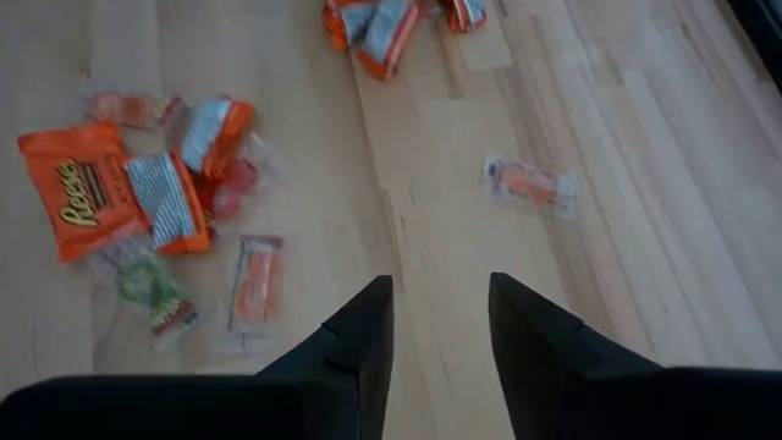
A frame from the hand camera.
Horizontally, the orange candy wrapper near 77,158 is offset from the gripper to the left.
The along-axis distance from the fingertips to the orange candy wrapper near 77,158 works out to 147 mm.
